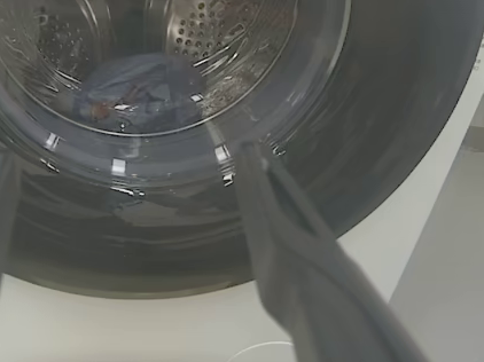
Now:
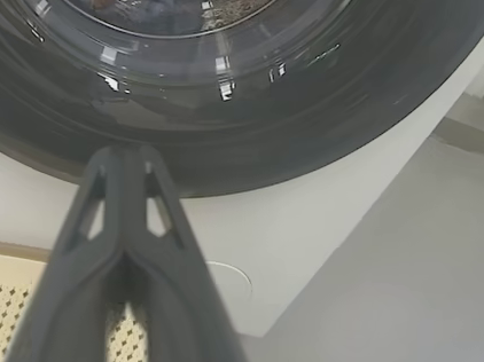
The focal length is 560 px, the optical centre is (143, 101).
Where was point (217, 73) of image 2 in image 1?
[219, 164]
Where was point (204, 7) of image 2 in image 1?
[197, 99]
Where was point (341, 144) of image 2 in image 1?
[364, 202]
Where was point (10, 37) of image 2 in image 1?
[21, 172]
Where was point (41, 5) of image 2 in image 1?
[49, 139]
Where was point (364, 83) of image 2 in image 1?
[370, 139]
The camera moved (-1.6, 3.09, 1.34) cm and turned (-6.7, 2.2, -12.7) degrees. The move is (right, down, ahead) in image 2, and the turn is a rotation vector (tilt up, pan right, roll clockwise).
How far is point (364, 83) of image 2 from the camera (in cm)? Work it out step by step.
In image 1: (370, 139)
Lens distortion: small
Corrected for the turn = (370, 139) rotated by (6.7, -2.2, 12.7) degrees = (338, 120)
Shift in y = 120 - 83 = 37 px
Pixels from centre = 120 - 101 = 19 px
Depth = (focal length · move down - pixels from centre · move ahead) / shift = (560 · 3.09 - 19 · 1.34) / 37 = (1730.4 - 25.46) / 37 = 1704.94 / 37 = 46.1 cm
